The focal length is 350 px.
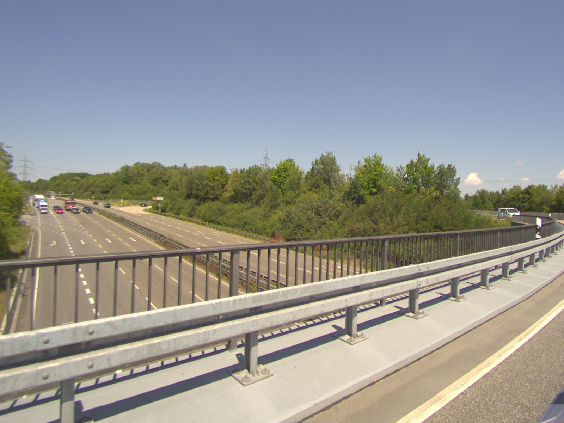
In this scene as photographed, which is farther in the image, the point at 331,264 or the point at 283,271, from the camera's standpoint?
the point at 331,264

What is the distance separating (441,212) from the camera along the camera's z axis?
4670 cm

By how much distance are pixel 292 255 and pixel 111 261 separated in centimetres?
2296

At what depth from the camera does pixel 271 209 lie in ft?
259

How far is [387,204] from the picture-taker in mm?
52545

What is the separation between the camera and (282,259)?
152ft

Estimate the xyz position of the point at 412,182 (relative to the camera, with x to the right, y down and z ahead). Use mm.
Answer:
(22450, -4888, 58984)

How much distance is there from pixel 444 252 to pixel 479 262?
22.6 inches

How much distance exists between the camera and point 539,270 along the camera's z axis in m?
8.16

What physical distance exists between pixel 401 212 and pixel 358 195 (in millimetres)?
11289

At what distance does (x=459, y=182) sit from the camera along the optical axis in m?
49.8

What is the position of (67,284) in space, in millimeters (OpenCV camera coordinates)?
(-18524, 6111, 31434)

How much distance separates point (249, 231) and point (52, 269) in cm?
4284

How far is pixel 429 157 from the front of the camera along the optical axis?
60307 mm

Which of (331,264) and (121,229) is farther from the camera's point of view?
(121,229)

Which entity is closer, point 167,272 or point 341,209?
point 167,272

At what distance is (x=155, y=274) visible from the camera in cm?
3583

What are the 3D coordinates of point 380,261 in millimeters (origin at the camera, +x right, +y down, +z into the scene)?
(13601, 6595, 47394)

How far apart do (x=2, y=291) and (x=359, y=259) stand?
37.2 m

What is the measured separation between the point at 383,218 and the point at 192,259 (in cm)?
2685

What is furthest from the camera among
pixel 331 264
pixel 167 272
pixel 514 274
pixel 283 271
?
pixel 331 264

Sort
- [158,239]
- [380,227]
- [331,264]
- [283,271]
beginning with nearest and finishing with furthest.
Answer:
[283,271] < [331,264] < [380,227] < [158,239]

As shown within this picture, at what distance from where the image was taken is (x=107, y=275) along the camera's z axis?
115ft
